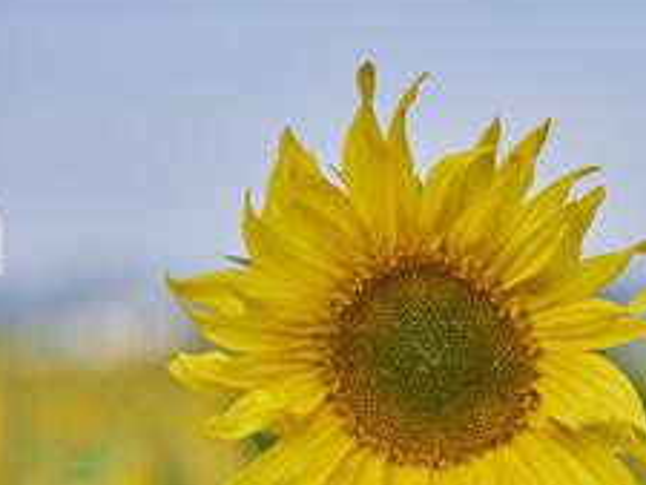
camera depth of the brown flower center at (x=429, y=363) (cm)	140.5
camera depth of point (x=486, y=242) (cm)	138.7
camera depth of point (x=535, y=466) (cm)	139.4
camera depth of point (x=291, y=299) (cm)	139.1
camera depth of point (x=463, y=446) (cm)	140.6
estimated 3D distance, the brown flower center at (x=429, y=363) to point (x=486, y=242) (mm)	54
